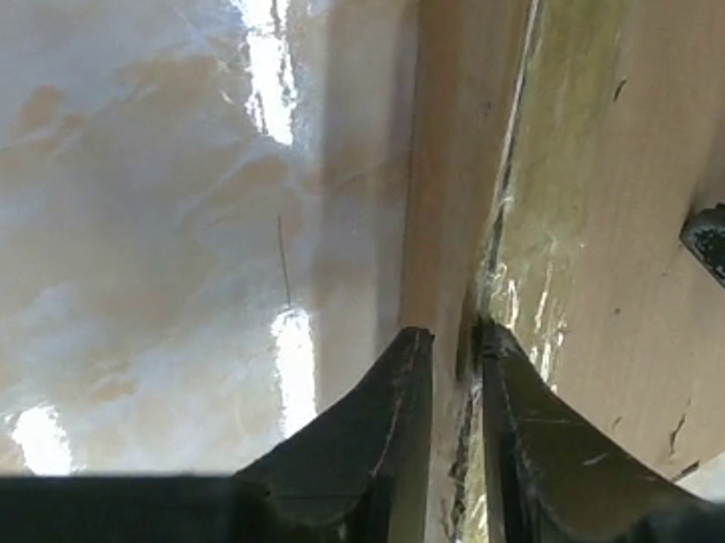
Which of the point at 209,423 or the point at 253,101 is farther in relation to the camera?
the point at 209,423

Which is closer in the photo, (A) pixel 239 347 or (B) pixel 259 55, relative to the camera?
(B) pixel 259 55

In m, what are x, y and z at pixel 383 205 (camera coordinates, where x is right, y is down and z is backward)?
(0.004, -0.013, -0.157)

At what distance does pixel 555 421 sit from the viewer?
0.095 metres

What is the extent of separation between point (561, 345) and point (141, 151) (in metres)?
0.089

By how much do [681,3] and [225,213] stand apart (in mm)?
87

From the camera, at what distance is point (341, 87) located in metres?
0.139

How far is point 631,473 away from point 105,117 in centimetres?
9.0

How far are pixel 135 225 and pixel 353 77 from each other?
4.5 centimetres

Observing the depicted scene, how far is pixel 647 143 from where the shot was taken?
0.141m

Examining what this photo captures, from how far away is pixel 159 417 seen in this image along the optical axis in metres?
0.156

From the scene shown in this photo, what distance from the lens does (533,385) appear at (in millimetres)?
109

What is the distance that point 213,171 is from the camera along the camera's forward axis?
0.135 meters

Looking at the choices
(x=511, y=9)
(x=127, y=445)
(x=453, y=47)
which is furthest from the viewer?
(x=127, y=445)

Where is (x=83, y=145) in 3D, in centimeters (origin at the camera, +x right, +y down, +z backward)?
(-4.2, -1.9, -12.2)

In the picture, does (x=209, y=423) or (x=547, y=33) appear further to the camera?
(x=209, y=423)

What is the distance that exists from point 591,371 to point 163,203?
9.7 centimetres

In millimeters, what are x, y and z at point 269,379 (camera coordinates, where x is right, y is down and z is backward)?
(-19, 22, -165)

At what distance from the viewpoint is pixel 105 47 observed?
0.116 meters

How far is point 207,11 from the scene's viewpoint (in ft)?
0.394

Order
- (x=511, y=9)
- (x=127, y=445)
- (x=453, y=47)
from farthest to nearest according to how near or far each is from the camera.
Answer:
(x=127, y=445) > (x=453, y=47) > (x=511, y=9)

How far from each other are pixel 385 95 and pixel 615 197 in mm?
47

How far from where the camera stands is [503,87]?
0.380ft
